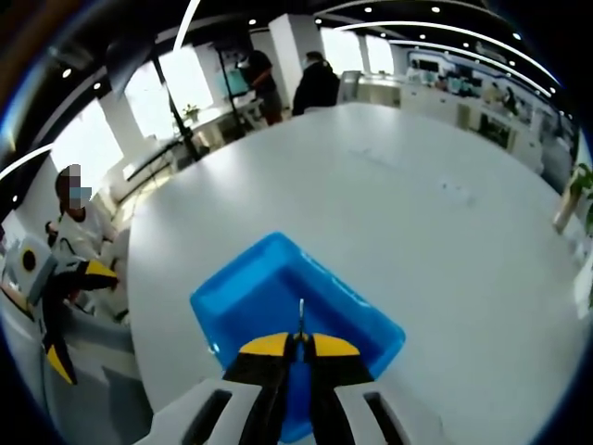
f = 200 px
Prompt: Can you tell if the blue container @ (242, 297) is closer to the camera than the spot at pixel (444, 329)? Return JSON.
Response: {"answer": false}

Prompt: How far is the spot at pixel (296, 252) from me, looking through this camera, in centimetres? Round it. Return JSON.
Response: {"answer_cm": 19}

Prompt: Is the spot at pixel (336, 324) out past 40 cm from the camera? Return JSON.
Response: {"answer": false}

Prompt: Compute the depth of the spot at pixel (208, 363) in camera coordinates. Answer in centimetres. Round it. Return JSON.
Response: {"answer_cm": 17}

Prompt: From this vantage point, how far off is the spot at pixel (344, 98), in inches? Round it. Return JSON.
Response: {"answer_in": 50}

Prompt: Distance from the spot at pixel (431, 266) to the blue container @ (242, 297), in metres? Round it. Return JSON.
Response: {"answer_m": 0.24}

